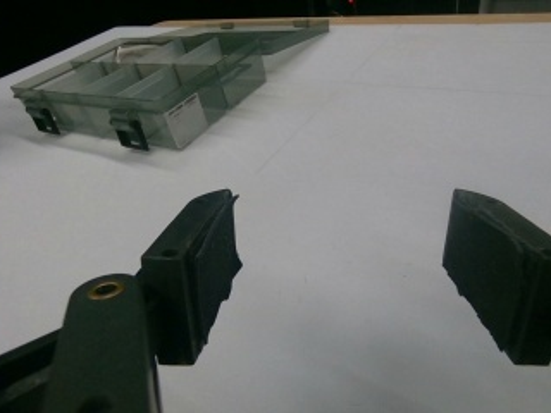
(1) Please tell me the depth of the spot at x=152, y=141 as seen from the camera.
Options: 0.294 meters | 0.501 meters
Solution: 0.294 meters
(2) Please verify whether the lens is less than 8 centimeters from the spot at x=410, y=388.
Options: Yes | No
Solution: No
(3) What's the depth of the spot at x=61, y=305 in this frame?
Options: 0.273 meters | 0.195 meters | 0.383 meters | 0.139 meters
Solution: 0.195 meters
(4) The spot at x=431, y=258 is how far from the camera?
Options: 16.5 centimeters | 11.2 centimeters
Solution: 16.5 centimeters
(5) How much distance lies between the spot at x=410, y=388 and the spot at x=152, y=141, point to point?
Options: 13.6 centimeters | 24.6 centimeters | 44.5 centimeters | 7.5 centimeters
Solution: 24.6 centimeters
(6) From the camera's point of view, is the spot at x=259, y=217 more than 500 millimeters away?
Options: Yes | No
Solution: No
